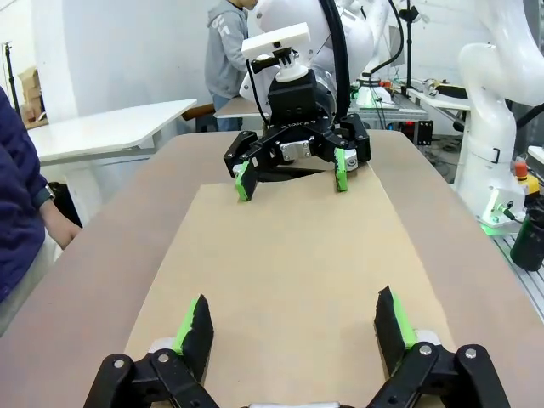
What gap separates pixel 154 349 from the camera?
0.332 feet

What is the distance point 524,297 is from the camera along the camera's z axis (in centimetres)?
24.9

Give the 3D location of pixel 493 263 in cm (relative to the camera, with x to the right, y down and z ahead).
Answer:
(26.8, 6.6, 30.3)

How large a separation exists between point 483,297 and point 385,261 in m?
0.174

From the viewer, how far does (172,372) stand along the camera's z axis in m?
0.088

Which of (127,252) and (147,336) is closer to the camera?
(147,336)

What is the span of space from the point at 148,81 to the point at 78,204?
1224 millimetres

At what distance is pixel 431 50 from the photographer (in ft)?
8.498

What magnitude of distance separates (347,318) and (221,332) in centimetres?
6.8

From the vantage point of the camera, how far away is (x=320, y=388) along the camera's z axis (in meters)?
0.122

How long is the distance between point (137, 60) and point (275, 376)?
247.4 cm

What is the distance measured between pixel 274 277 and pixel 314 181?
0.139 m

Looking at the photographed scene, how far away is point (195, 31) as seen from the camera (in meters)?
2.668

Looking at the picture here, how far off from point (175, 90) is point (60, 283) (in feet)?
9.536

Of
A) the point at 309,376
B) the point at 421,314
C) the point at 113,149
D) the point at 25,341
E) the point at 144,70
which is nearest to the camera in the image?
the point at 309,376

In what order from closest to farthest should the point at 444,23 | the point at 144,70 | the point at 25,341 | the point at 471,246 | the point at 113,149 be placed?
1. the point at 25,341
2. the point at 471,246
3. the point at 113,149
4. the point at 144,70
5. the point at 444,23

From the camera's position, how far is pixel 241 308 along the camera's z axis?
0.564 feet

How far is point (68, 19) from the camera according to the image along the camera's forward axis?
115.4 cm

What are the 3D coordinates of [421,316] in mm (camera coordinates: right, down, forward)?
(81, 59, 147)

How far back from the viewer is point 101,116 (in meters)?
1.165

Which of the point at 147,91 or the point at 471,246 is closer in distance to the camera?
the point at 471,246

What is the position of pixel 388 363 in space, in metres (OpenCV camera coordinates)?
(0.050, 0.067, 0.115)

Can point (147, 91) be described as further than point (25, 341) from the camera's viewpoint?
Yes
